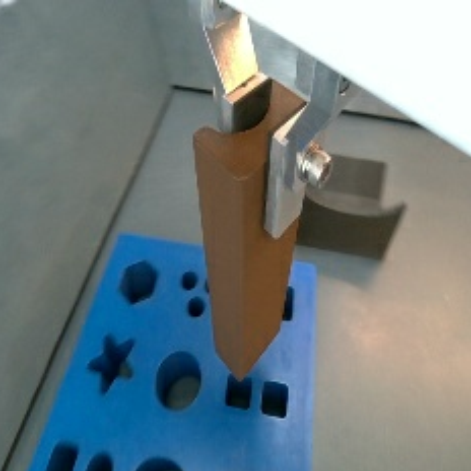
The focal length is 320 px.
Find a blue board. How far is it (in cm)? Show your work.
Pixel: (120, 419)
Edges: (66, 377), (313, 385)
Size in pixels = sqrt((313 - 66)^2 + (385 - 377)^2) = 247 px
Physical size: about 23.0 cm
Distance = focal length * physical size / size in pixels = 320 * 23.0 / 247 = 29.8 cm
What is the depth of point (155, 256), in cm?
35.6
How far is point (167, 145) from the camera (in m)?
0.52
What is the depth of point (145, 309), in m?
0.33
